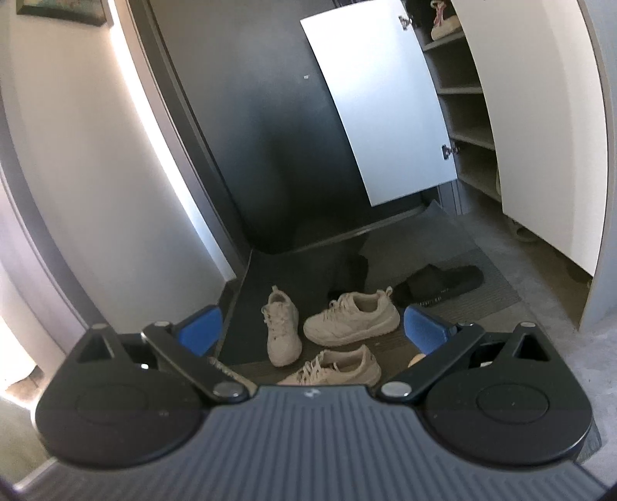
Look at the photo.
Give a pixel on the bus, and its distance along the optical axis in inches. not visible
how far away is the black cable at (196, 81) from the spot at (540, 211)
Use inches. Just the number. no black cable visible
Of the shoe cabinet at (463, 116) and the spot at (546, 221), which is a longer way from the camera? shoe cabinet at (463, 116)
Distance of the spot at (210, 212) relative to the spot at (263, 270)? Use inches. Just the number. 15.0
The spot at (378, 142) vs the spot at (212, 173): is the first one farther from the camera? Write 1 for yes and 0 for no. 0
